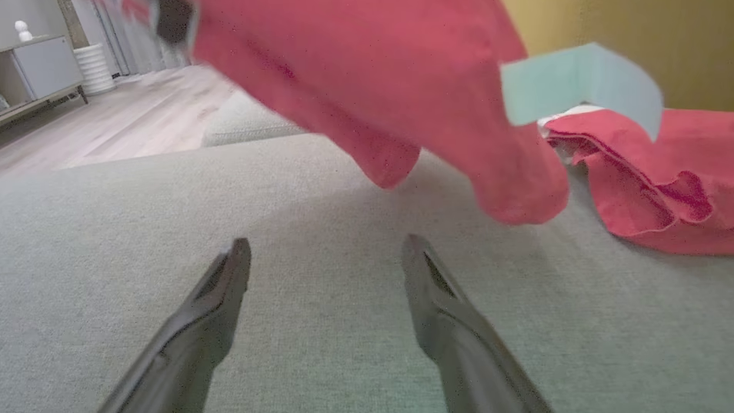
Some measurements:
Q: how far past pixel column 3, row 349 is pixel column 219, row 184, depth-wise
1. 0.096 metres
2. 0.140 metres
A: 2
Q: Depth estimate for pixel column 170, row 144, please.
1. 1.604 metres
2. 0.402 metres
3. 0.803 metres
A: 1
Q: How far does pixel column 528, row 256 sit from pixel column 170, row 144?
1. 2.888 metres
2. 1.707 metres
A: 2
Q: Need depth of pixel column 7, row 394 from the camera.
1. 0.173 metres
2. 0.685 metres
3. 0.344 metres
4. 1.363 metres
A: 1
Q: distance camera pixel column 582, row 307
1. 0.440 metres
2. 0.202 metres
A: 2
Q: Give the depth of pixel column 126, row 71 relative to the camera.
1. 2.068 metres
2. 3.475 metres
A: 2
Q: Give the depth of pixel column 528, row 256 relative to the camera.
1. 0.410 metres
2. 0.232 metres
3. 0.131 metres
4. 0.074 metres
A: 2
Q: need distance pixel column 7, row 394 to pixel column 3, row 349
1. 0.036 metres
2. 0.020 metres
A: 1
